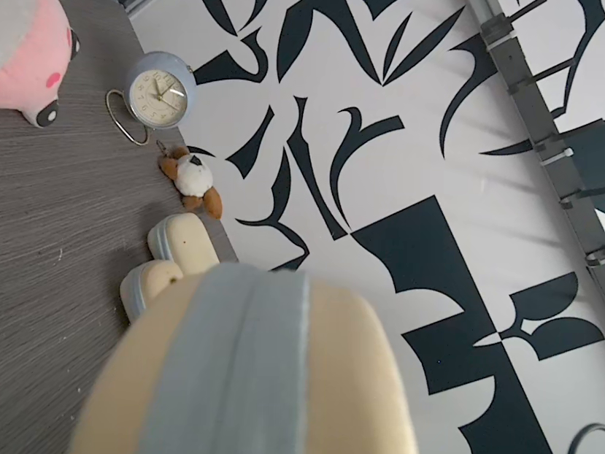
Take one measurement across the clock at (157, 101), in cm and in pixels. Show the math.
Actual size ≈ 8.2 cm
Edges: (127, 74), (179, 121)
Apparent size = √((179 − 127)² + (121 − 74)²) = 70 px
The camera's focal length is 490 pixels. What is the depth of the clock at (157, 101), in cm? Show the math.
Depth = focal length × actual size ÷ apparent size = 490 × 8.2 ÷ 70 = 57.4 cm
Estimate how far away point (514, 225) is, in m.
0.68
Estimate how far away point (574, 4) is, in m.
0.61
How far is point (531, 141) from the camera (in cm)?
63.4
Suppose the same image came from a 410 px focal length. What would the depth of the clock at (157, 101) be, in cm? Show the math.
Depth = focal length × actual size ÷ apparent size = 410 × 8.2 ÷ 70 = 48.0 cm
